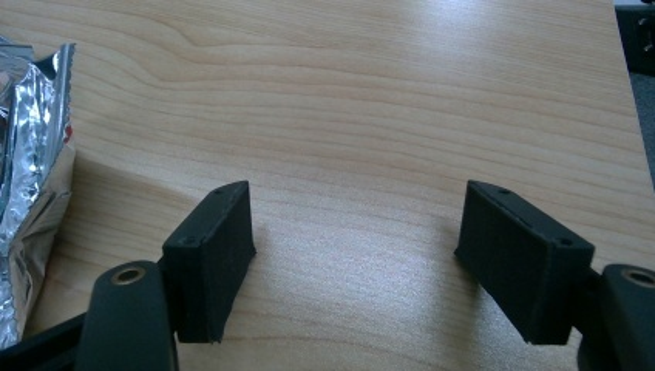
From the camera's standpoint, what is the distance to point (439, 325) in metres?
0.10

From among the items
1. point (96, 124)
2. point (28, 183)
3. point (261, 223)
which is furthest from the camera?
point (96, 124)

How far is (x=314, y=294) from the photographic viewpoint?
0.10 meters

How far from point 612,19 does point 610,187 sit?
101 millimetres

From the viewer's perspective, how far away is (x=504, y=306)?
0.247 ft

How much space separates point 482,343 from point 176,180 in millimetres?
111

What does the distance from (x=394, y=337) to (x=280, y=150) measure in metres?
0.07

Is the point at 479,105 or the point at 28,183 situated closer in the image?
the point at 28,183

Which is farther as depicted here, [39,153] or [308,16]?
[308,16]

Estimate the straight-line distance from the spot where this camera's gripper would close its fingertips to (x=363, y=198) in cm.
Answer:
0.6

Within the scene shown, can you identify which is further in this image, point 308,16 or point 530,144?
point 308,16

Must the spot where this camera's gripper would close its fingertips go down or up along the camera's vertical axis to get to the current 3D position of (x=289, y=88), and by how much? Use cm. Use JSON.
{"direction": "up", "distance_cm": 4.7}

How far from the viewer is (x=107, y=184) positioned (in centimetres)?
11.9

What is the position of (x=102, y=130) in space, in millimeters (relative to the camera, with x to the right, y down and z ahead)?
(-89, -21, 132)

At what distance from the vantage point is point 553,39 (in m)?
0.16

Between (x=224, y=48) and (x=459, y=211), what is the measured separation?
0.12 metres

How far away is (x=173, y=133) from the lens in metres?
0.13

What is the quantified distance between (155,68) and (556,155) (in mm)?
169

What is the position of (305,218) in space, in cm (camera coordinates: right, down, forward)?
(-0.7, 1.1, 11.3)

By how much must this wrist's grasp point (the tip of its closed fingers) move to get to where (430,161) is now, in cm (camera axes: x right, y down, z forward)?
(2.9, -1.5, 1.1)

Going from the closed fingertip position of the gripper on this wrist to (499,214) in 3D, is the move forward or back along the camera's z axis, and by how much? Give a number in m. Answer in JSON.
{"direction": "back", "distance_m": 0.037}

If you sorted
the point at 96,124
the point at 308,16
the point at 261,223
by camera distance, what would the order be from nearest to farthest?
the point at 261,223 < the point at 96,124 < the point at 308,16

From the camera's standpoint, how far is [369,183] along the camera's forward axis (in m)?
0.12

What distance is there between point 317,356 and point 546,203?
91 millimetres

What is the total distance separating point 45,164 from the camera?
0.08m

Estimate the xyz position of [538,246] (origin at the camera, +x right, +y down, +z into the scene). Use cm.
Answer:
(4.1, 1.2, 6.5)

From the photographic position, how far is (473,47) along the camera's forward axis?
15.4 centimetres
